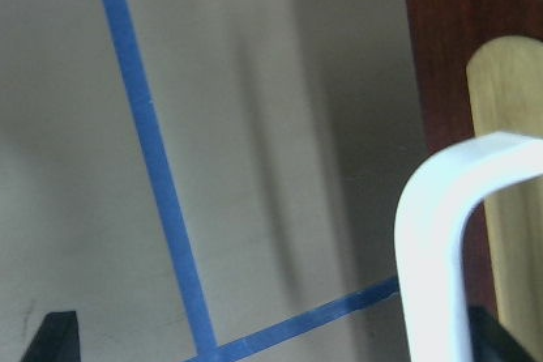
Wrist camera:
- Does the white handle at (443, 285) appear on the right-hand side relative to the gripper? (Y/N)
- Y
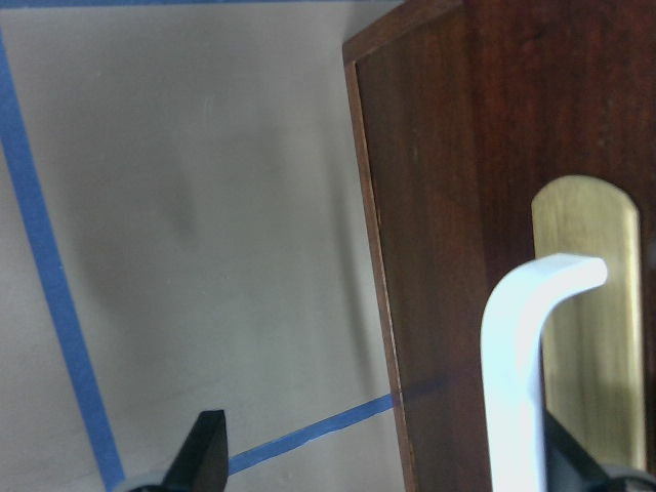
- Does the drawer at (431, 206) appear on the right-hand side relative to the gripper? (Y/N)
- Y
